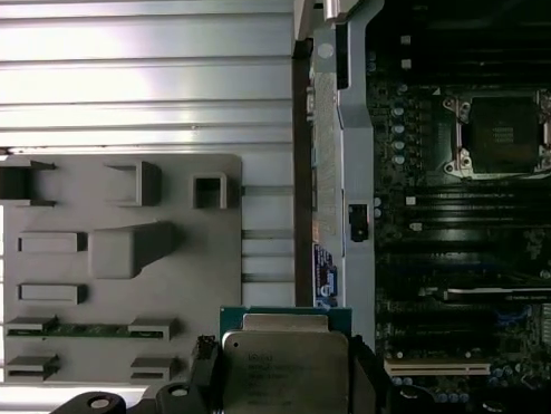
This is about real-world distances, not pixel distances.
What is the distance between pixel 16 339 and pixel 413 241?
0.368 meters

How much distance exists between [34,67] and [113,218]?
0.161 meters

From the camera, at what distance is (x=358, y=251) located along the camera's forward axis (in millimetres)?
234

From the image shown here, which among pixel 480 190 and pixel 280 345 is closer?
pixel 280 345

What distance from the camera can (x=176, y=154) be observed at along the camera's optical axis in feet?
1.298

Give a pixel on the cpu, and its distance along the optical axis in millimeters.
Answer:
(284, 387), 144 millimeters

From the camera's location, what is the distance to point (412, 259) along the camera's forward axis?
0.384 metres

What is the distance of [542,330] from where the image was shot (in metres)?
0.385

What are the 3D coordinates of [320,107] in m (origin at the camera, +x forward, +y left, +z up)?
(0.320, -0.032, 0.071)

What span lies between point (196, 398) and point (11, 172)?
34.8cm

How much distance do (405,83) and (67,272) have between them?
1.127 feet

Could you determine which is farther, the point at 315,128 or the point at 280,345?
the point at 315,128

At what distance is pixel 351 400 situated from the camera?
0.142m

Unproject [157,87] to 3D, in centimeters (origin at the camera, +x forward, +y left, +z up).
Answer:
(40.0, 10.8, 10.9)

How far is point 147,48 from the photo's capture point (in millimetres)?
399

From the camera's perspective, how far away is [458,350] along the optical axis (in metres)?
0.383

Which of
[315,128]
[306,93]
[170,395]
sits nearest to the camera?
[170,395]

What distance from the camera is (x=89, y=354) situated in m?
0.394
